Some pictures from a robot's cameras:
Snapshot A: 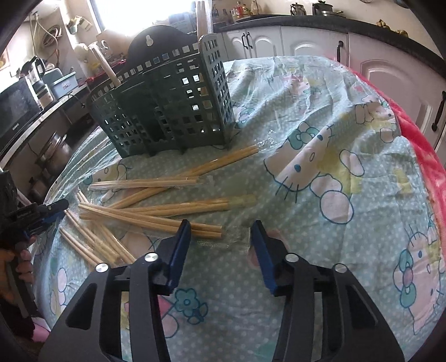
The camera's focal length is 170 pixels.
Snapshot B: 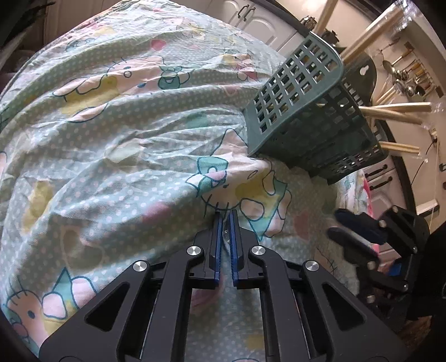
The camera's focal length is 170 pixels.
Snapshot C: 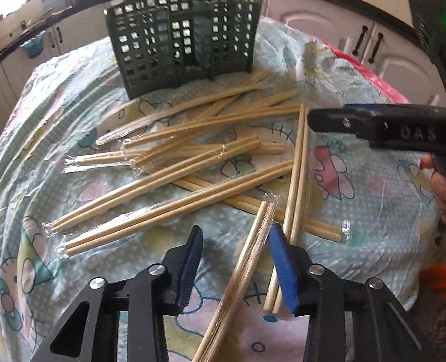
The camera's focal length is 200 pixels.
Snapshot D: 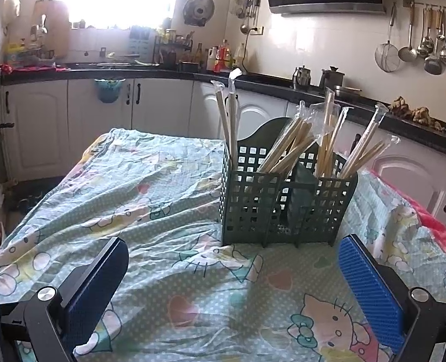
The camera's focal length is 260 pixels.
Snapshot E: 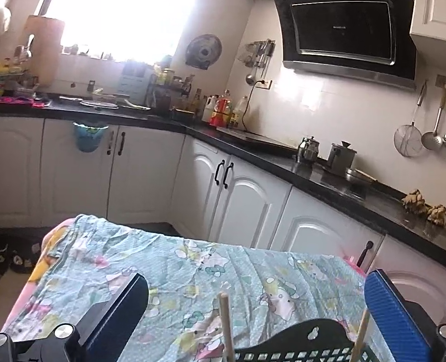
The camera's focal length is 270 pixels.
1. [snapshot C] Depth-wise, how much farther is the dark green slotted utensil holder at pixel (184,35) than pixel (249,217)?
4.7 centimetres.
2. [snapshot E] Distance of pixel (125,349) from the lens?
28.7 centimetres.
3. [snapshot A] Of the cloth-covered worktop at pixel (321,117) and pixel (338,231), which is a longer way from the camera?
The cloth-covered worktop at pixel (321,117).
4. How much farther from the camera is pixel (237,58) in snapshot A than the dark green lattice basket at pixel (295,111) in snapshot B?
101.0 centimetres.
